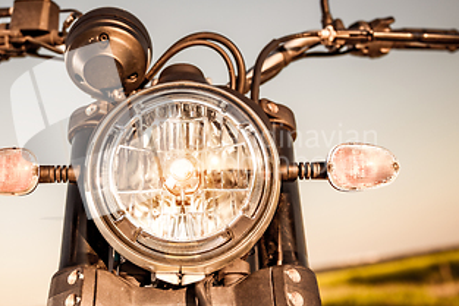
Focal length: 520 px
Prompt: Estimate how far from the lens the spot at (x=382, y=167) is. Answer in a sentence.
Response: The spot at (x=382, y=167) appears at a camera distance of 18.8 inches.

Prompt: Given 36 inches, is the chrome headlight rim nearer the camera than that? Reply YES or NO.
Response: YES

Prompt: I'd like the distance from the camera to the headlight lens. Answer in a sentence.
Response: Measured from the camera, the headlight lens is 17.9 inches away.

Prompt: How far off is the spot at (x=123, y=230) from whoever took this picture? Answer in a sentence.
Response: The spot at (x=123, y=230) is at a depth of 17.6 inches.

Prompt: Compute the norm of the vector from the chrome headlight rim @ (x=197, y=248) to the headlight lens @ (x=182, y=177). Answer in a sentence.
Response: Between the chrome headlight rim @ (x=197, y=248) and the headlight lens @ (x=182, y=177), the distance is 2.4 inches.

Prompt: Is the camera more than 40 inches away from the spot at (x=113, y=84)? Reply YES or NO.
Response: NO

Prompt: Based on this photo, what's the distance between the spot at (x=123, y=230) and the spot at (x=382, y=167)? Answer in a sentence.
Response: The distance separating the spot at (x=123, y=230) and the spot at (x=382, y=167) is roughly 9.5 inches.

